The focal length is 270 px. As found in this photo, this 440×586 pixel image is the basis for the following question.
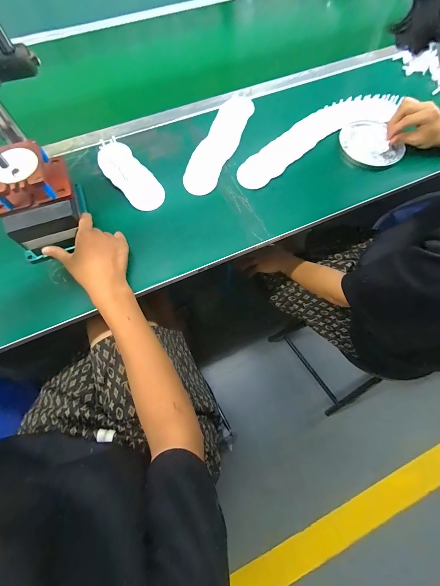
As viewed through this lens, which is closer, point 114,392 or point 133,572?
point 133,572

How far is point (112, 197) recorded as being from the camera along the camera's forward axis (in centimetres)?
49.9

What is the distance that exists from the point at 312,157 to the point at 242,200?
178mm

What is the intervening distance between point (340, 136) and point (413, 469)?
1.131m

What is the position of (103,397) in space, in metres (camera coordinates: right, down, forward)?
(-0.208, 0.187, 0.474)

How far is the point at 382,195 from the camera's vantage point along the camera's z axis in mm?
504

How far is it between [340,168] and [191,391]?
53.3 cm

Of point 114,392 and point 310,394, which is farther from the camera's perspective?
point 310,394

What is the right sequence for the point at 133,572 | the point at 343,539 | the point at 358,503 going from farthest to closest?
the point at 358,503
the point at 343,539
the point at 133,572

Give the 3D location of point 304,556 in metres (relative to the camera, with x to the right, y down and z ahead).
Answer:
(0.257, 0.801, 0.806)

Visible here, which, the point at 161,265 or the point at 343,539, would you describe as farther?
the point at 343,539

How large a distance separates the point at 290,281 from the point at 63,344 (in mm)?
569

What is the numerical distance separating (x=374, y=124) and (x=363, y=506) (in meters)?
1.140

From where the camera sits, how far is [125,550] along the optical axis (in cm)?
29.7

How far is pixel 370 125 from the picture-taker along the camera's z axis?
0.559 m

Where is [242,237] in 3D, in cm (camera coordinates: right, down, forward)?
(3.9, -9.7, 46.3)

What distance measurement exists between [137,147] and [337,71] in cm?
52.3

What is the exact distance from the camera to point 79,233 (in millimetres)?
401

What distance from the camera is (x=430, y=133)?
0.496 meters

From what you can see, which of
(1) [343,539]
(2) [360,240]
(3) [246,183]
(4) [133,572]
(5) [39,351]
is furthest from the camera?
(1) [343,539]

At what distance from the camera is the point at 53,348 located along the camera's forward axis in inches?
24.03

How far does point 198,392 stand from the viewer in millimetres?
551

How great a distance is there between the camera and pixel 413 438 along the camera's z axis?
1089mm
